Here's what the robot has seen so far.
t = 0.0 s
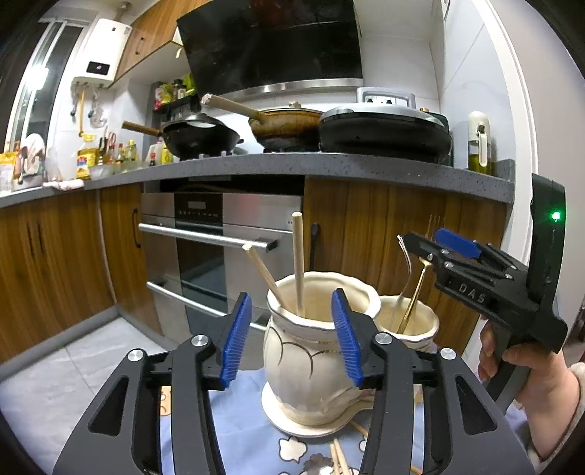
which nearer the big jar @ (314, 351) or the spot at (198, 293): the big jar @ (314, 351)
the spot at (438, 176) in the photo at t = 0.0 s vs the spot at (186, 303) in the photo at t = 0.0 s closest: the spot at (438, 176) in the photo at t = 0.0 s
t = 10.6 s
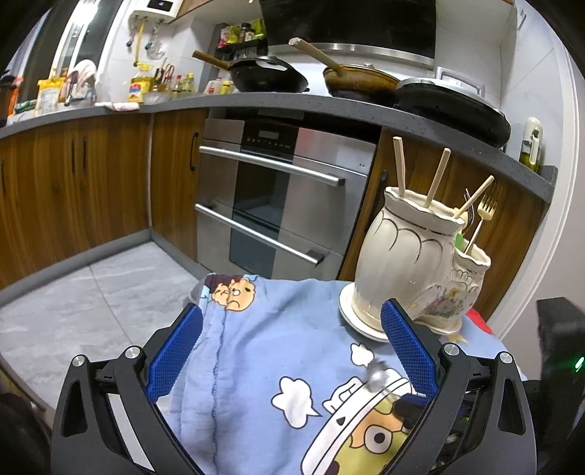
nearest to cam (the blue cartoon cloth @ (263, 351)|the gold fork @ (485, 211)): the blue cartoon cloth
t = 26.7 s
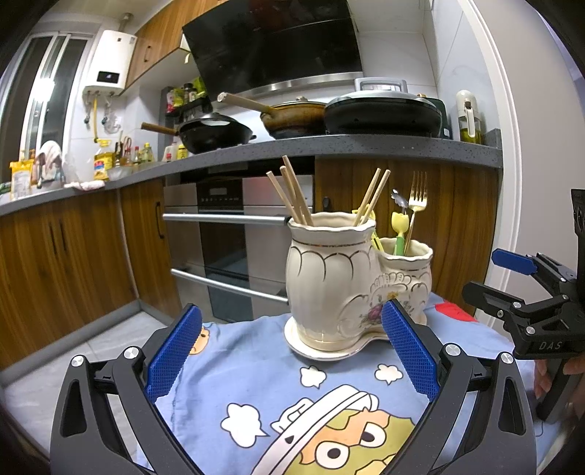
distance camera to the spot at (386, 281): 21 centimeters
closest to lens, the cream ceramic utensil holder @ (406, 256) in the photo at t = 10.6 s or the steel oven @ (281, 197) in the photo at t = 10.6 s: the cream ceramic utensil holder
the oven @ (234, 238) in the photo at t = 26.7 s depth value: 64 centimeters
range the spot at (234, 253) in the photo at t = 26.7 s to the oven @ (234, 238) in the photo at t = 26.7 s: 5 centimeters
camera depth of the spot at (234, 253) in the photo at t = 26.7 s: 66 centimeters
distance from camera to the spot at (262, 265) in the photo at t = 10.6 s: 72 centimeters
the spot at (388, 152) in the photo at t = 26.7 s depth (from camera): 40 centimeters
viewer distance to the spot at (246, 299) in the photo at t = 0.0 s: 12 centimeters
